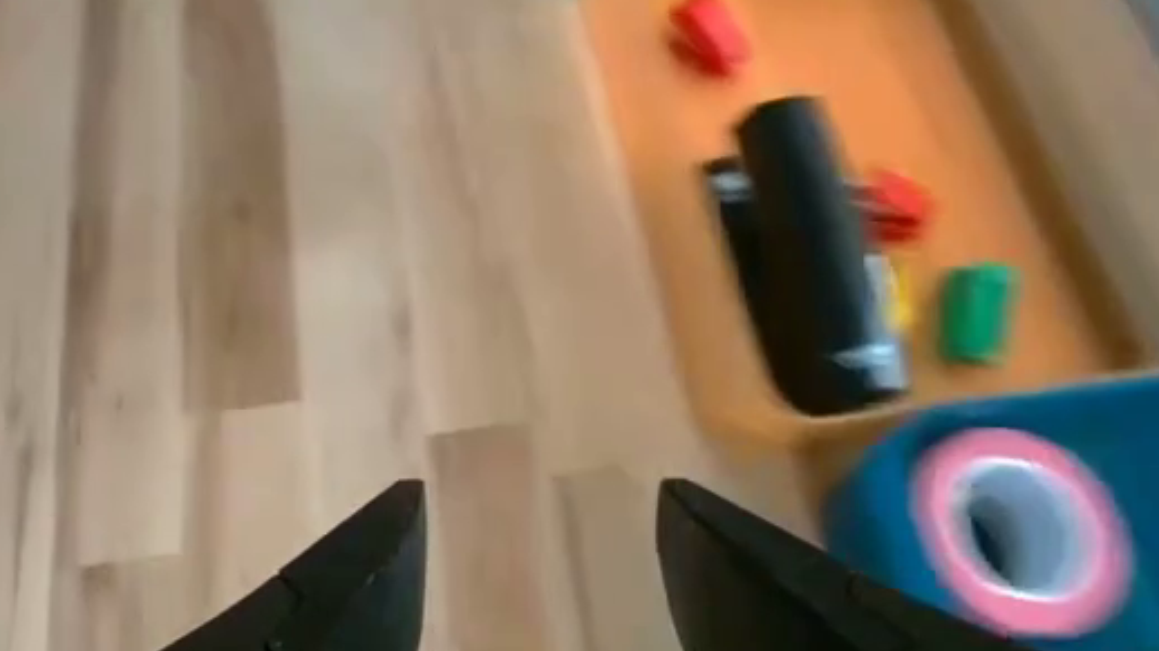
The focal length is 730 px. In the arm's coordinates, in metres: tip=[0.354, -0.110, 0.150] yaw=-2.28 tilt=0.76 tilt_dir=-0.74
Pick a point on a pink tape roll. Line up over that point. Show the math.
Pink tape roll: pixel (1023, 535)
Where the gripper would land: (495, 607)
Gap right in the image ~ 0.164 m
Gap up in the image ~ 0.019 m
Image right, in the arm's axes = (cos(yaw), sin(yaw)) = (cos(-2.28), sin(-2.28)) = (-0.651, -0.759)
Image up, in the arm's axes = (-sin(yaw), cos(yaw)) = (0.759, -0.651)
Move = gap right * image right + gap up * image up = 0.164 * (-0.651, -0.759) + 0.019 * (0.759, -0.651) = (-0.092, -0.137) m
New position = tip + move = (0.354, -0.110) + (-0.092, -0.137) = (0.262, -0.247) m
Length of the move = sqrt((-0.092)**2 + (-0.137)**2) = 0.165 m
Lined up already (within 0.02 m)? 0.165 >= 0.02, so no
